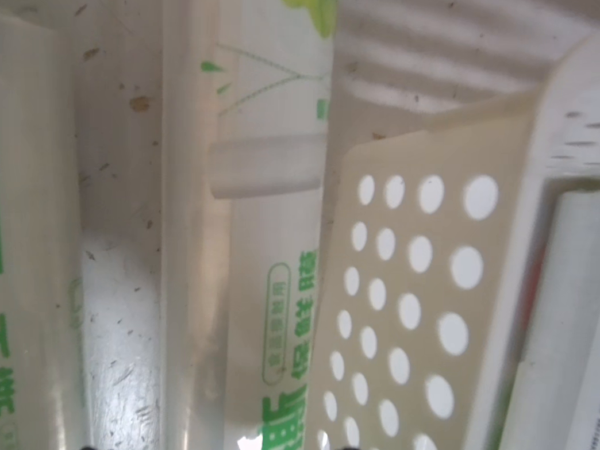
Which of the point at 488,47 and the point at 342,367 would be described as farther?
the point at 488,47

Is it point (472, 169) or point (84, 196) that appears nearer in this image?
point (472, 169)

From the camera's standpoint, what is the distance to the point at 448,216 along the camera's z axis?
0.10m

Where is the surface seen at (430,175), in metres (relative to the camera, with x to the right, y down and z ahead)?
(0.032, -0.011, 0.109)

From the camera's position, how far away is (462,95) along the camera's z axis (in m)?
0.17

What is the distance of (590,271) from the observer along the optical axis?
17.3cm

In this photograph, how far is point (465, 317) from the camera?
0.331 ft

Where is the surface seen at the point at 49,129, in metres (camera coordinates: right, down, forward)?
(-0.058, -0.021, 0.081)

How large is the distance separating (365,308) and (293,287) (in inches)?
1.49

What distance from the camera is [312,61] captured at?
0.318ft

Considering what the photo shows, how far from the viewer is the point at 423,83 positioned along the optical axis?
16.6 centimetres

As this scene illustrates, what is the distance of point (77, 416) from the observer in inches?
3.65

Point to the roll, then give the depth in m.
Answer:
(262, 325), 0.100 m

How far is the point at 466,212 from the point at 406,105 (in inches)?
3.08

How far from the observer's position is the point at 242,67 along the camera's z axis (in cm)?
9.0

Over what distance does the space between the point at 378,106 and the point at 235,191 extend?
87 mm

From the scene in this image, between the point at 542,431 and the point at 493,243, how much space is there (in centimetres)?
13.6
